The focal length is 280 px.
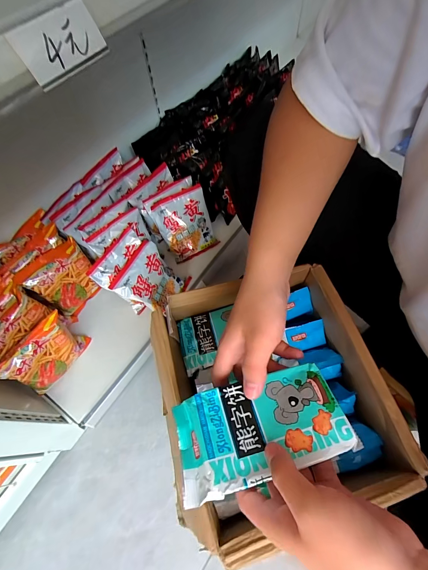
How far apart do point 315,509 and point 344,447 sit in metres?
0.08

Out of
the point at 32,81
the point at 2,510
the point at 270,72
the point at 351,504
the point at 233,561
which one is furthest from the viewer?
the point at 270,72

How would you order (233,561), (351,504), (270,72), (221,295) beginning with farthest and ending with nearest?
1. (270,72)
2. (221,295)
3. (233,561)
4. (351,504)

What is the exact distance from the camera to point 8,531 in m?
0.55

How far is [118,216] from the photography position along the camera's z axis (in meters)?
0.61

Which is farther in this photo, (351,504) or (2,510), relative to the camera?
(2,510)

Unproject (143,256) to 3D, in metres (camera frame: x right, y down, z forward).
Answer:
(-0.148, -0.060, 0.592)

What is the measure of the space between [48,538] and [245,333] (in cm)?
64.2

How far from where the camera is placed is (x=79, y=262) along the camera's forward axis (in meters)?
0.60

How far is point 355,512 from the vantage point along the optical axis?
18.5 cm

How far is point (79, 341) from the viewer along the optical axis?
0.59 m

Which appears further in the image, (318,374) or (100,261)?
(100,261)

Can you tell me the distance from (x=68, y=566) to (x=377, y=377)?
2.166 feet

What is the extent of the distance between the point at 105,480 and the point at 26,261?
485mm

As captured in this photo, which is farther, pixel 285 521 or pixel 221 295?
pixel 221 295

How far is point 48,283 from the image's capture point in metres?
0.56

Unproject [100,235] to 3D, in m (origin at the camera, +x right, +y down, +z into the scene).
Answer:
(-0.241, -0.105, 0.596)

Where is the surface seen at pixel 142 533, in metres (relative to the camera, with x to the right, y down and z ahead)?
(-0.139, 0.487, 0.542)

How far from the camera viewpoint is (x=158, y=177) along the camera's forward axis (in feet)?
2.17

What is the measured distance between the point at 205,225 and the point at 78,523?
2.225ft

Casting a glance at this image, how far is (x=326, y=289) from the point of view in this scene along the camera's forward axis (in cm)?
39.2

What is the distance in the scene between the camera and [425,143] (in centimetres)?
23.3

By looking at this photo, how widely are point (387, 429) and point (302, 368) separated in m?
0.13
